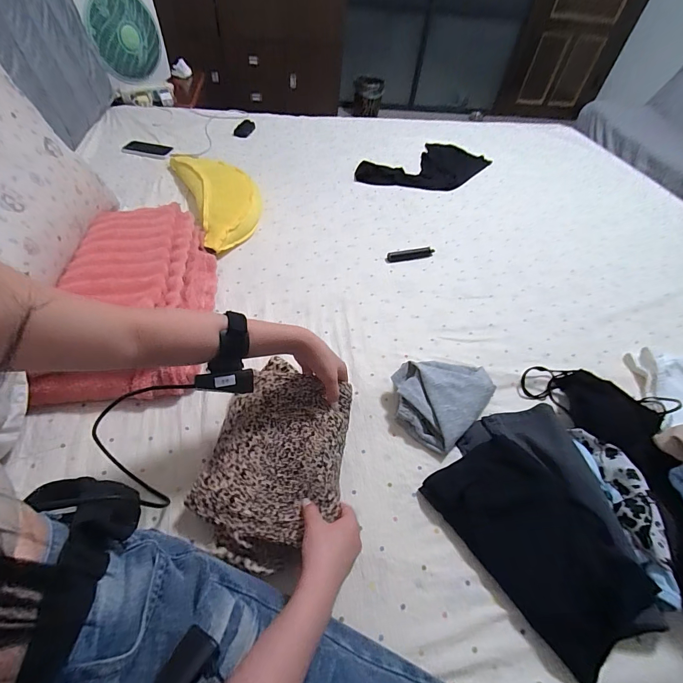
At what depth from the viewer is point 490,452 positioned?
0.533 metres

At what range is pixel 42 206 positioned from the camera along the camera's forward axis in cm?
60.8

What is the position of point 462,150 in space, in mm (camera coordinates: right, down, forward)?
(467, -738, 1370)

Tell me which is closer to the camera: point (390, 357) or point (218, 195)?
point (390, 357)

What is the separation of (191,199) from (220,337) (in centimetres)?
75.1

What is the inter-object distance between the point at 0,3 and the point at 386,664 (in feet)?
4.919

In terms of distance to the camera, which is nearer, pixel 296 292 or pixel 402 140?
pixel 296 292

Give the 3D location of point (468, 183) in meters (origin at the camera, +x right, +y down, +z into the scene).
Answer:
(0.430, -0.536, 1.203)

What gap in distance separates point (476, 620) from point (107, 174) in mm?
1289

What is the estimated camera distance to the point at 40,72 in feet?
3.153

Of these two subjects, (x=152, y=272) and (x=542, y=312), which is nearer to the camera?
(x=152, y=272)

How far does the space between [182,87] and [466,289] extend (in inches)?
66.19

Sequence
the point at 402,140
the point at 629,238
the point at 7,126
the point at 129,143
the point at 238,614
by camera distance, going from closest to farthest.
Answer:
the point at 238,614
the point at 7,126
the point at 629,238
the point at 129,143
the point at 402,140

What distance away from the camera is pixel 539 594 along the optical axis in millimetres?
441

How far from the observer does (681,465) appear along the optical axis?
0.483m

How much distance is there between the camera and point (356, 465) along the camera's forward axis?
546mm

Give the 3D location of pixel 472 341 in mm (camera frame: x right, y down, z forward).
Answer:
(270, 1, 732)

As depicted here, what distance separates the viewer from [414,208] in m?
1.076

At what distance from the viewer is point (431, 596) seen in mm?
446

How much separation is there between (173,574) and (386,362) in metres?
0.460

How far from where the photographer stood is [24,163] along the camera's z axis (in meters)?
0.618

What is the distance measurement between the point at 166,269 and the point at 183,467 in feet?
1.148

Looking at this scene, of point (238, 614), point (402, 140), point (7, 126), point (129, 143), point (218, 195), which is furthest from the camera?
point (402, 140)
